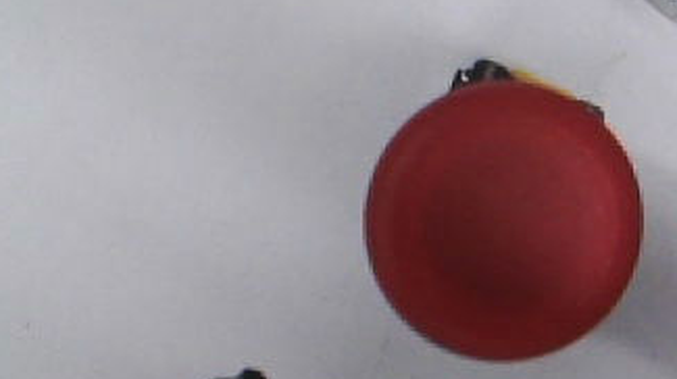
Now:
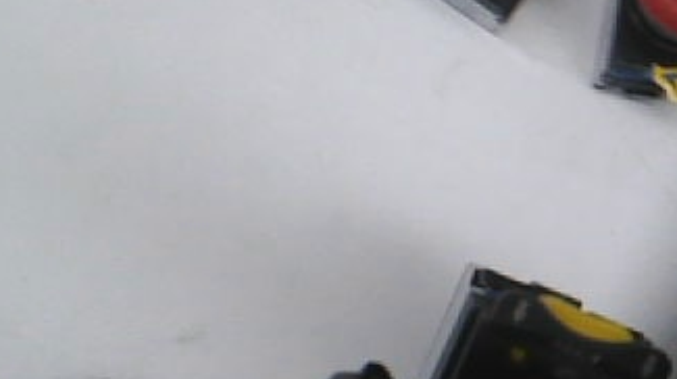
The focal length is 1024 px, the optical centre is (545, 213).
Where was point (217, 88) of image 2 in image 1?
[287, 75]
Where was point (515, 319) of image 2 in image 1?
moved
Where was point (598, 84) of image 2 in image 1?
out of view
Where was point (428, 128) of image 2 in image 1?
hidden
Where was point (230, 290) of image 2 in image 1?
[294, 349]
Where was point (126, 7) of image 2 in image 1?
out of view
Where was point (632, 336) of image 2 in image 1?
moved
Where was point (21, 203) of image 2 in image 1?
[20, 218]
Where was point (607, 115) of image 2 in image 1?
out of view
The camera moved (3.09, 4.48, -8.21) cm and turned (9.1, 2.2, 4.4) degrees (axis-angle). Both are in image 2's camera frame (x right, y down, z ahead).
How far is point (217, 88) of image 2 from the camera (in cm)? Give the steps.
In image 1: (287, 75)
Lens distortion: small
Corrected for the turn = (287, 75) rotated by (-9.1, -2.2, -4.4) degrees = (243, 259)
Parallax in y = 259 - 88 = 171 px
Pixels from centre = 259 - 213 = 46 px
Depth = (focal length × move down - pixels from centre × move ahead) / parallax = (1024 × 4.48 - 46 × (-8.21)) / 171 = (4587.52 - (-377.66)) / 171 = 4965.18 / 171 = 29.0 cm
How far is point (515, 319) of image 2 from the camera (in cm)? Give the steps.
In image 1: it moved, so can't triangulate
Depth by eye ≈ 12.9 cm
